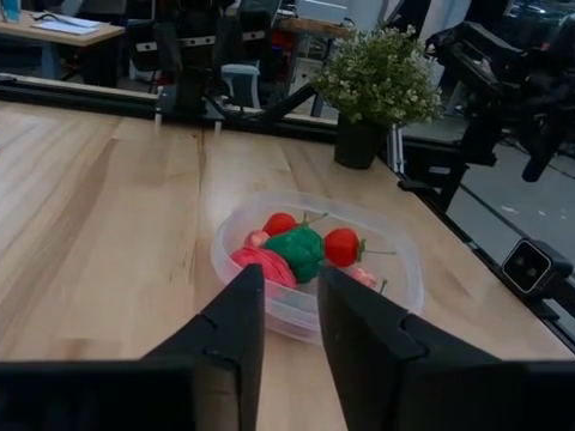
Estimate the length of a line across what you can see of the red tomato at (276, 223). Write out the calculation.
Physical span ~ 3.4 cm
Opposite edges: (262, 228), (294, 218)
Span in pixels = sqrt((294 - 262)**2 + (228 - 218)**2) = 34 px
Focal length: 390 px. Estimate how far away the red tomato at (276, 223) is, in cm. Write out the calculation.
Distance from the camera = focal length * physical span / span in pixels = 390 * 3.4 / 34 = 39.0 cm
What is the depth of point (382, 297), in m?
0.083
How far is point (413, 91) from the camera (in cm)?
55.8
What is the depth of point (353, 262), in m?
0.378
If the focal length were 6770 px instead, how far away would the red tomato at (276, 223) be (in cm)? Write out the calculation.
Distance from the camera = focal length * physical span / span in pixels = 6770 * 3.4 / 34 = 677.0 cm
